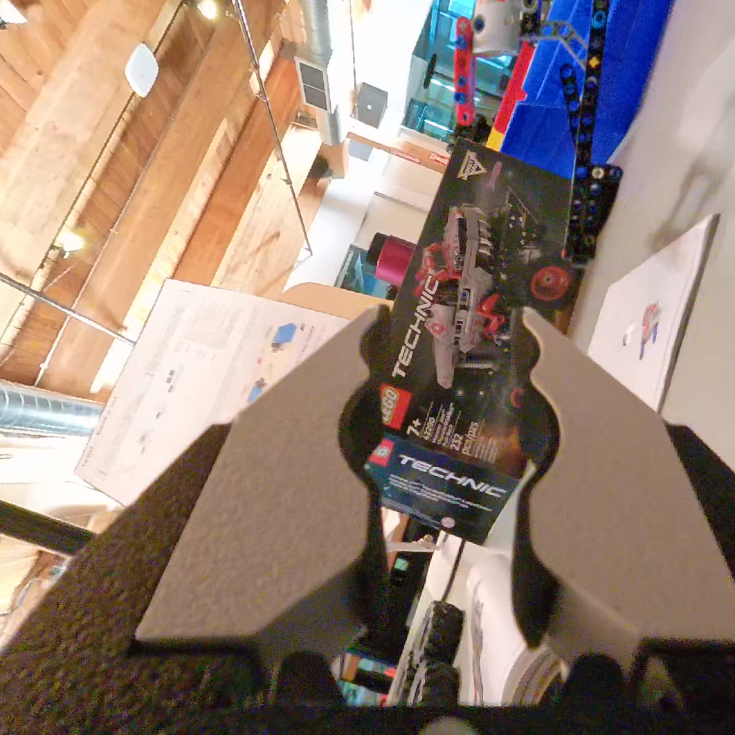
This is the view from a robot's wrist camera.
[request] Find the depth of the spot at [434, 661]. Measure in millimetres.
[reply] approximately 411 millimetres
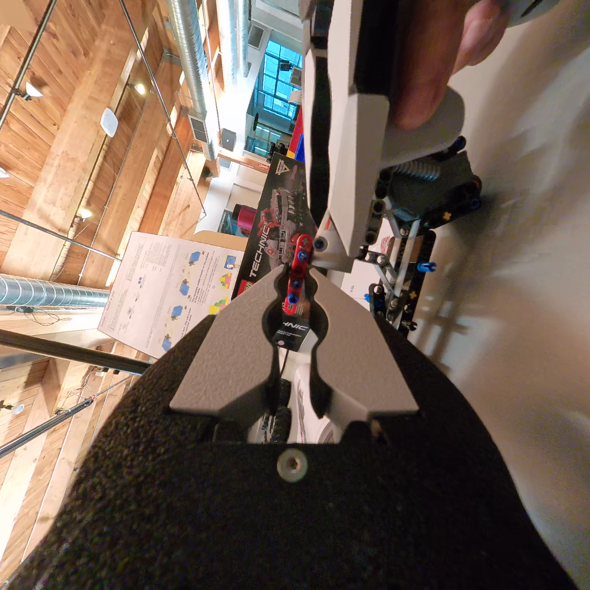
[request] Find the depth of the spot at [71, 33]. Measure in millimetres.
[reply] approximately 2681 millimetres
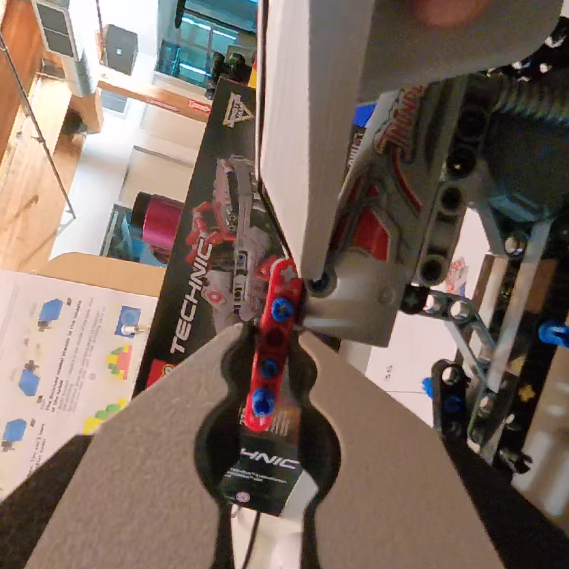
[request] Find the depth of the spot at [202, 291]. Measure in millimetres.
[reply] approximately 409 millimetres
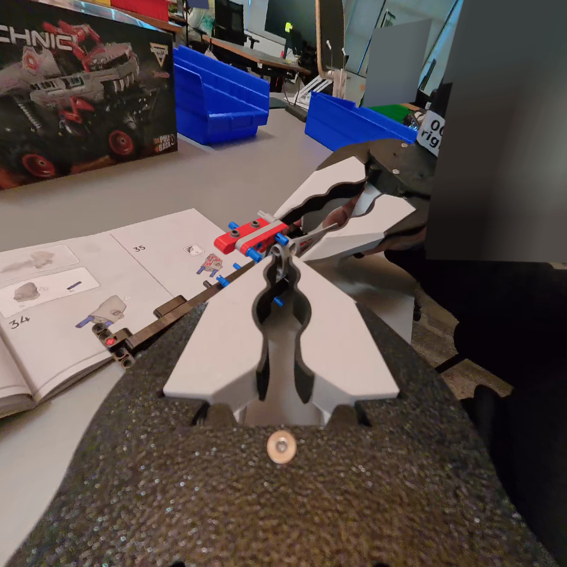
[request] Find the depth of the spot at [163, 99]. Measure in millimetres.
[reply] approximately 333 millimetres
